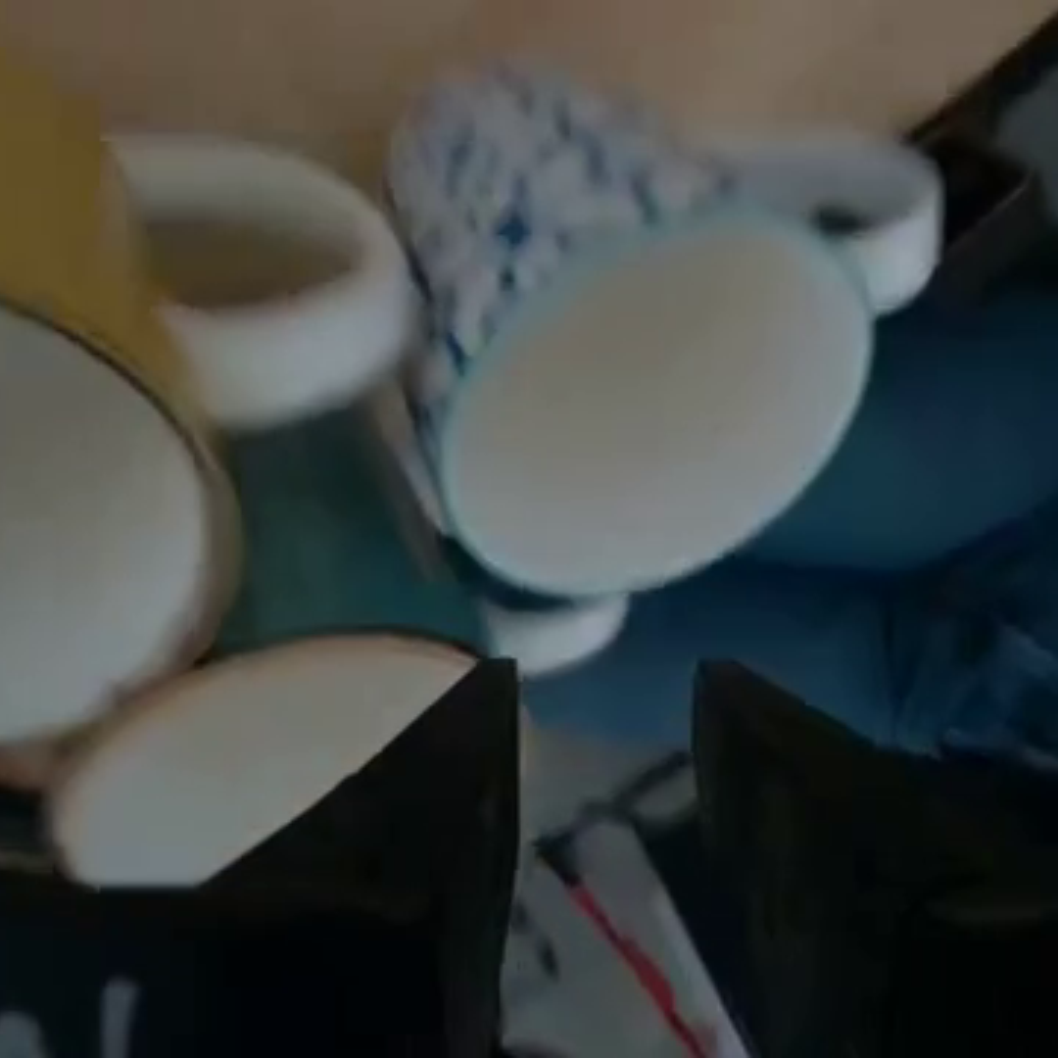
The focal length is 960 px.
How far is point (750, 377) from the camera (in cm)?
17.6
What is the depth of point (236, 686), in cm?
16.0
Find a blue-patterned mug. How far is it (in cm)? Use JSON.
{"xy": [636, 377], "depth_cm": 16.9}
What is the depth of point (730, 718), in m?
0.087
